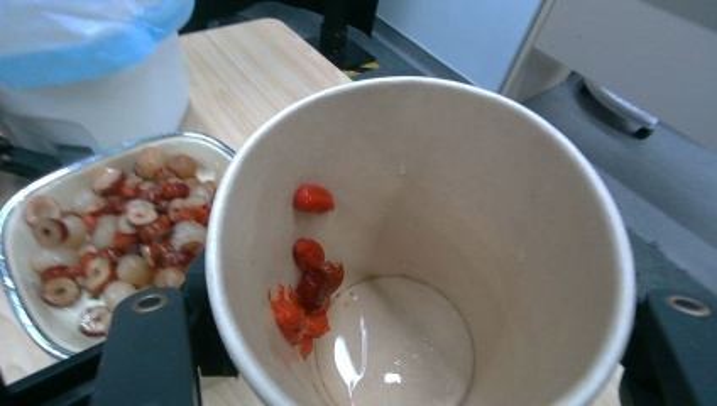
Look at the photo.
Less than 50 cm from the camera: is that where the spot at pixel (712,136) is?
no

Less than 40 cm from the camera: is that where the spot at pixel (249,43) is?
no

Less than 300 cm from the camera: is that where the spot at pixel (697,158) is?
yes

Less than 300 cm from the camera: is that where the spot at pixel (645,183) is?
yes

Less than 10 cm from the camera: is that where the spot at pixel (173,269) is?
no

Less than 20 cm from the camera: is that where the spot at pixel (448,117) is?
yes

